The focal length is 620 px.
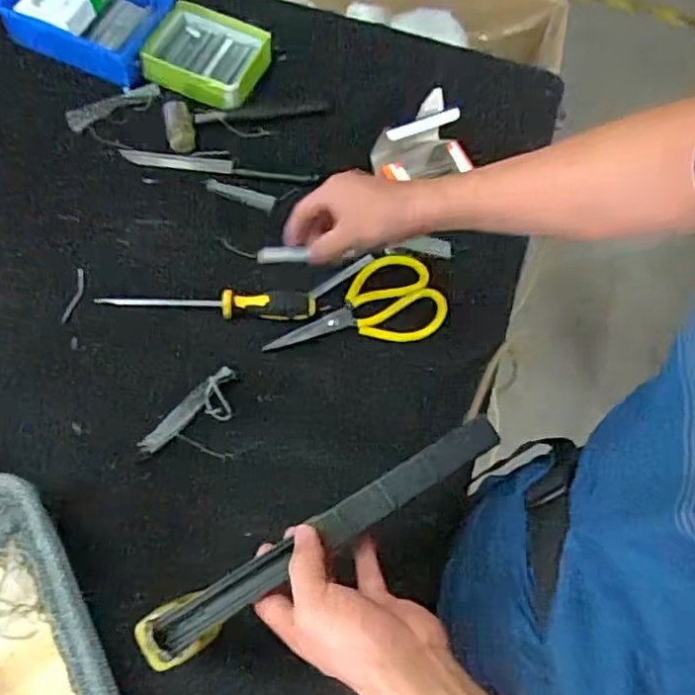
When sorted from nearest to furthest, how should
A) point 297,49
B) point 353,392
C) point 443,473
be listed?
1. point 443,473
2. point 353,392
3. point 297,49

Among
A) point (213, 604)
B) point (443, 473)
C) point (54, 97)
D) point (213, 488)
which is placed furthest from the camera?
point (54, 97)

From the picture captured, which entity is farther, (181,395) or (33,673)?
(181,395)

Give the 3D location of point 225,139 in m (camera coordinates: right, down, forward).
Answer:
(-0.158, -0.266, 0.820)

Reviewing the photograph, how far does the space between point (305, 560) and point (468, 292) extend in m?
0.479

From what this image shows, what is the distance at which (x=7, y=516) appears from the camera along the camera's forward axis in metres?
0.528

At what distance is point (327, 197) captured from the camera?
1.975 feet

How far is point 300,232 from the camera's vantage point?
0.633 meters

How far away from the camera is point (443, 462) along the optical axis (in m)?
0.485

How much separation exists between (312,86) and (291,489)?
552 millimetres

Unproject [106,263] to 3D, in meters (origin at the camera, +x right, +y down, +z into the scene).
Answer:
(-0.289, -0.100, 0.739)

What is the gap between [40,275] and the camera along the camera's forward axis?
2.351 feet

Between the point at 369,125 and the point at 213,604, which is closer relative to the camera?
the point at 213,604

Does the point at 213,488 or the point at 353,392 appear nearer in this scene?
the point at 213,488

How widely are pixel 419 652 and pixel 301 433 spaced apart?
1.127 feet

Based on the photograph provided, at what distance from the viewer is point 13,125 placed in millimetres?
770

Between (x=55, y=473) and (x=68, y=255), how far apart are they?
26.5 cm

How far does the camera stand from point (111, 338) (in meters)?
0.697

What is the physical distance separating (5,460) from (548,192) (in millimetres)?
574

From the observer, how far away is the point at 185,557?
611 millimetres

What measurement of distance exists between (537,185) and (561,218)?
35 millimetres

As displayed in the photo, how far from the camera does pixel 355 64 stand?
2.962 ft

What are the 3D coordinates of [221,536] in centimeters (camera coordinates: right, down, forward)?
(-12.8, 19.3, 61.6)
